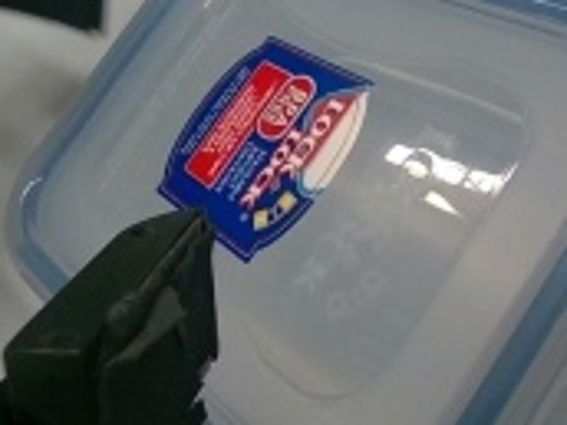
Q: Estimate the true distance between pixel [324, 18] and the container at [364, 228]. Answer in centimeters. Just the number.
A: 5
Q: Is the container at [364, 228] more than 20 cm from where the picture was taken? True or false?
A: false
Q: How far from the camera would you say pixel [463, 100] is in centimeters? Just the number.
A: 11
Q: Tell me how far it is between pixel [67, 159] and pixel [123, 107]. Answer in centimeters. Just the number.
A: 2
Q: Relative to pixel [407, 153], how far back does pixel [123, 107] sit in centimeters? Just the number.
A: 5
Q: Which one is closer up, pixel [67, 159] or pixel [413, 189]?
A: pixel [413, 189]
